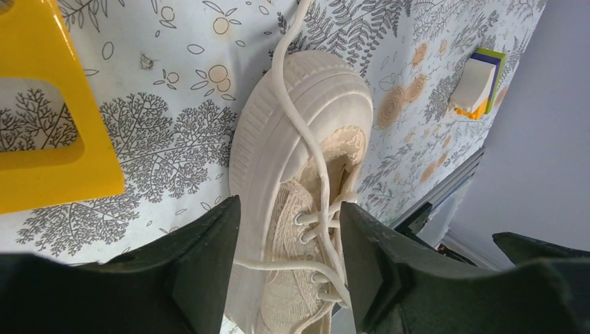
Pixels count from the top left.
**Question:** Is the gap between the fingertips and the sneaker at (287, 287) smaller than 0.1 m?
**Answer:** Yep.

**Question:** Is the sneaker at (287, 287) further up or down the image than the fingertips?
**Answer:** Down.

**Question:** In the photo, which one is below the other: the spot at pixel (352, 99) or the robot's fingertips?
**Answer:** The robot's fingertips.

